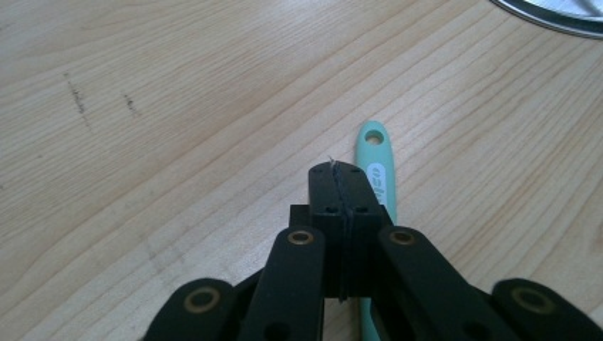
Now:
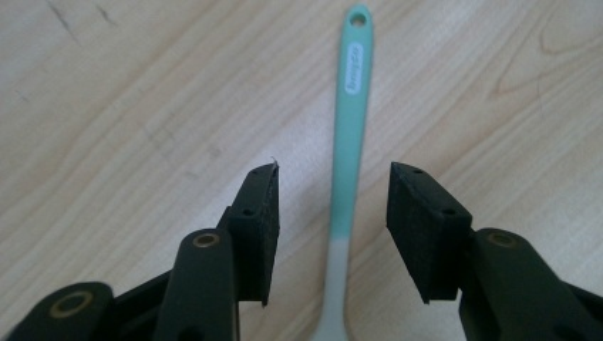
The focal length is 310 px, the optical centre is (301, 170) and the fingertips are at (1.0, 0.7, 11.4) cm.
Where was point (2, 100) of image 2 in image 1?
out of view
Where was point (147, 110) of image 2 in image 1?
[155, 218]
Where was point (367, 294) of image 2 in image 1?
out of view
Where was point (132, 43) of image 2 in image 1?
[155, 137]
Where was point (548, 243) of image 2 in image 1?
out of view
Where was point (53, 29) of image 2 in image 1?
[65, 111]
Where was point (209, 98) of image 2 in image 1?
[238, 211]
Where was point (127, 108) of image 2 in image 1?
[129, 213]
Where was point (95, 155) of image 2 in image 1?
[71, 272]
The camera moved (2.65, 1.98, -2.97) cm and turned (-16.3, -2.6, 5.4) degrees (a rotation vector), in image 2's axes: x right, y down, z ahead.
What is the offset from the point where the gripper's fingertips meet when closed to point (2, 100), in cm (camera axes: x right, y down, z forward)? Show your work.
Same point in image 1: out of view, so can't triangulate
Depth ≈ 16.9 cm
Right of the camera ≈ -16.5 cm
Down from the camera ≈ -3.9 cm
Offset = (right, down, depth) - fingertips = (-16.5, -3.9, 16.9) - (1.0, 0.7, 11.4) = (-17.5, -4.6, 5.5) cm
Between the fingers? no
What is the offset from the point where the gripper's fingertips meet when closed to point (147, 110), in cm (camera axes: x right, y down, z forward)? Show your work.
Same point in image 1: (155, 218)
Lens distortion: small
With the camera's turn undone = (155, 218) rotated by (16.3, 2.6, -5.4) degrees = (174, 142)
Shift in y = 142 - 110 = 32 px
Pixels from centre = 142 - 170 = -28 px
Depth = (focal length × move down - pixels from centre × move ahead) / shift = (310 × 1.98 - (-28) × (-2.97)) / 32 = (613.8 - 83.16) / 32 = 530.64 / 32 = 16.6 cm
Right of the camera = (x - centre x) × depth / focal length = (147 - 301) × 16.6 / 310 = -8.2 cm
Down from the camera = (y - centre y) × depth / focal length = (110 - 170) × 16.6 / 310 = -3.2 cm
Offset = (right, down, depth) - fingertips = (-8.2, -3.2, 16.6) - (1.0, 0.7, 11.4) = (-9.2, -3.9, 5.2) cm
Between the fingers? no
